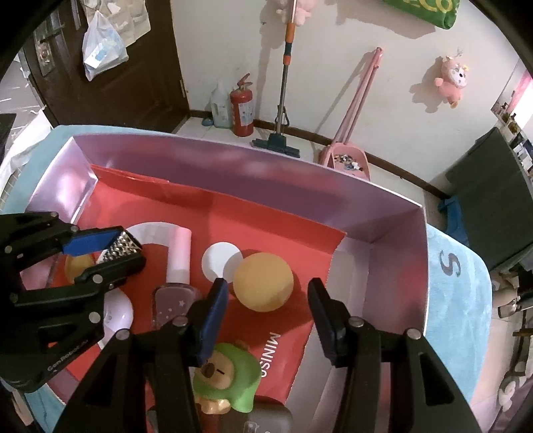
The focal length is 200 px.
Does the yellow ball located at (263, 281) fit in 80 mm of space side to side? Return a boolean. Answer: True
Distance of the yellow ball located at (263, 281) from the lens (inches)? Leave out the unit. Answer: 4.9
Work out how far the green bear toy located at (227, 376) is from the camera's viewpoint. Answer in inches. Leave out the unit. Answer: 3.4
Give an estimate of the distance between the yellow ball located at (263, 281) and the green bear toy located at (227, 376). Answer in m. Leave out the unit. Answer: 0.062
